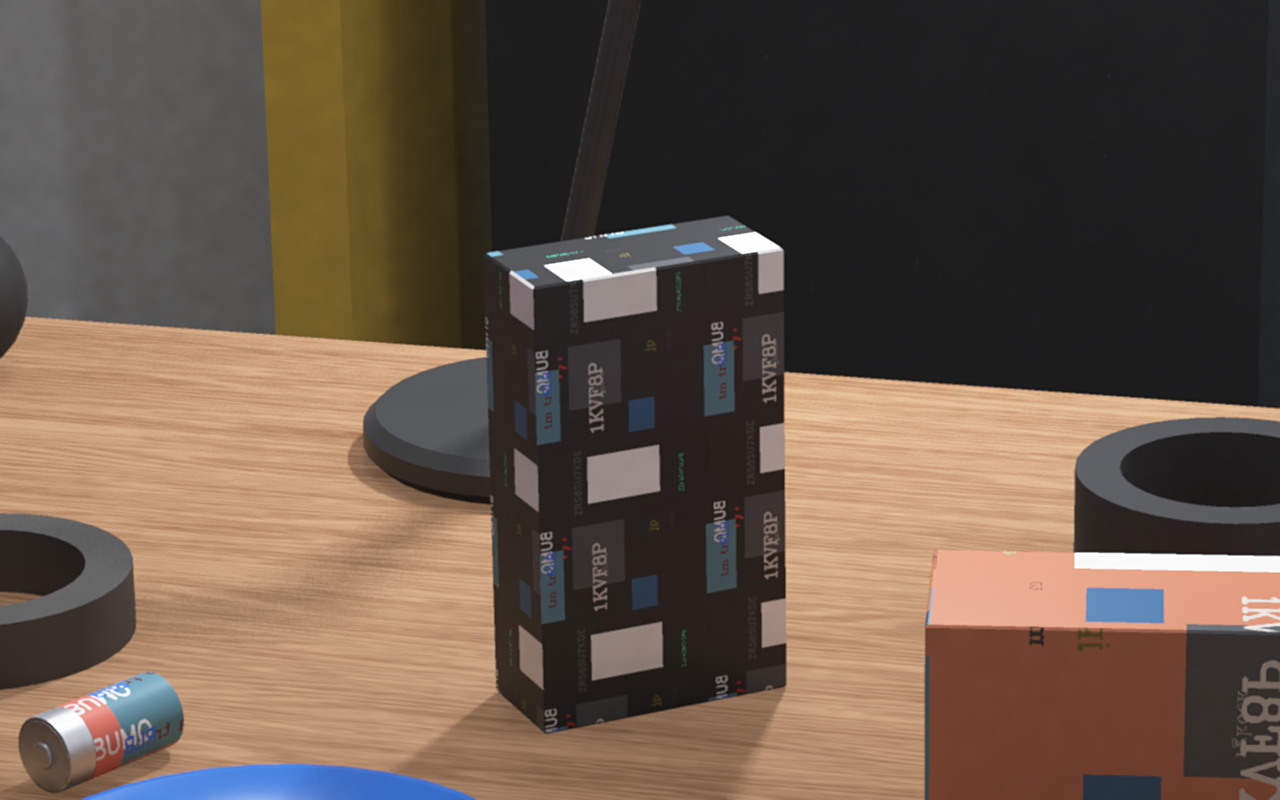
Camera distance of the battery at (100, 732) (centimeters)? Don't use digits.
=> One hundred fifty-eight centimetres
Camera distance of the box at (637, 471) (centimeters)? Don't use digits.
=> One hundred sixty centimetres
Camera distance of the spot at (58, 659) (centimeters)? Don't use digits.
=> One hundred sixty-seven centimetres
Camera distance of the spot at (613, 64) (centimeters)? Don't use digits.
=> One hundred eighty-two centimetres
Camera distance of the spot at (484, 423) (centimeters)? Don't use digits.
=> One hundred eighty-six centimetres
Camera distance of the spot at (601, 703) (centimeters)? Don't use digits.
=> One hundred sixty-three centimetres
Tell me which of the spot at (572, 459) and the spot at (323, 96) sits nearer to the lens.
=> The spot at (572, 459)
Measure the battery at (100, 732) to the box at (637, 471), straight line. Answer in centimeters. Don't use digits.
=> Nineteen centimetres
